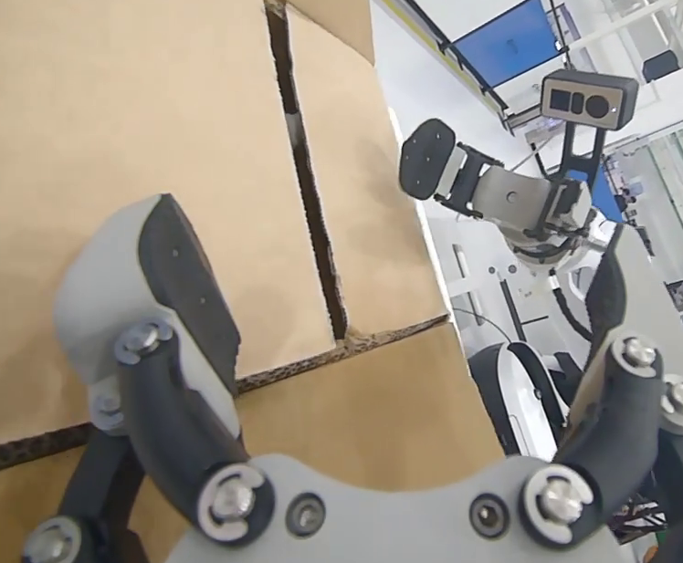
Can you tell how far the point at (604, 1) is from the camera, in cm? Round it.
It's 464 cm away.
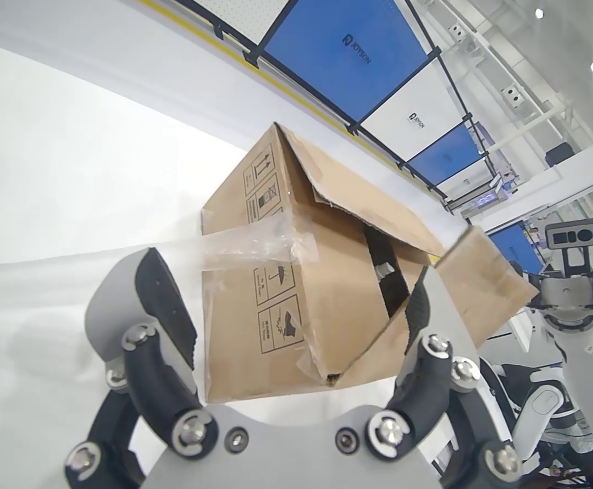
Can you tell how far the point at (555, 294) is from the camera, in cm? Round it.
It's 33 cm away.
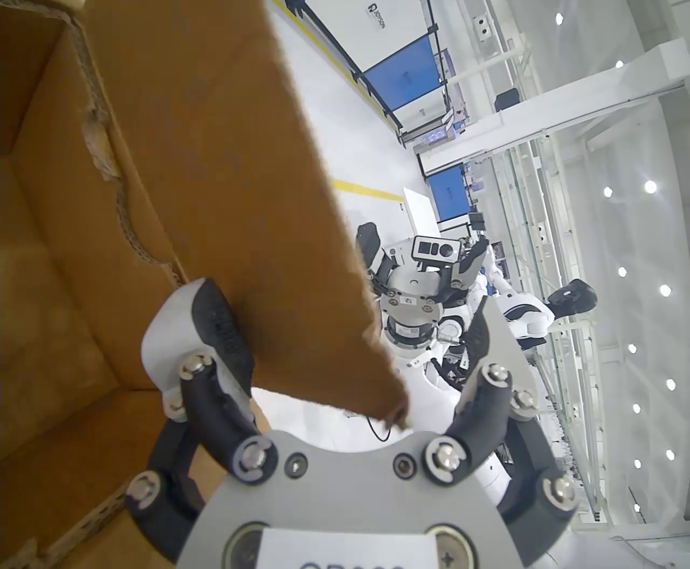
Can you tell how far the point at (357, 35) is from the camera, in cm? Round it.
It's 265 cm away.
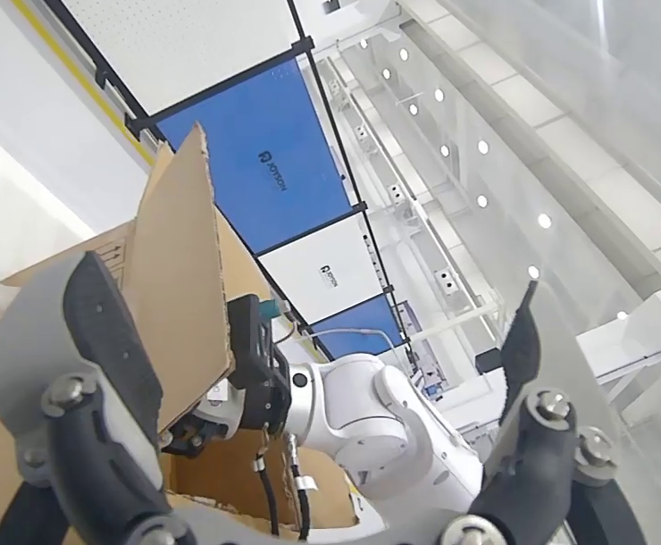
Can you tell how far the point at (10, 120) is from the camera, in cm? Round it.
It's 148 cm away.
